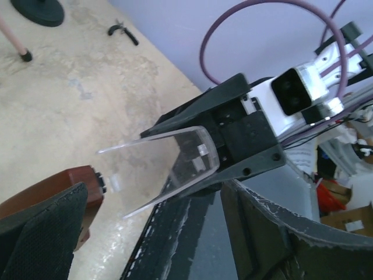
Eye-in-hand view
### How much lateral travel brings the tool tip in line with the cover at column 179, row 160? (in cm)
right by 1.5 centimetres

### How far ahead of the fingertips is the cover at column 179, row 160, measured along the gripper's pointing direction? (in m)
0.047 metres

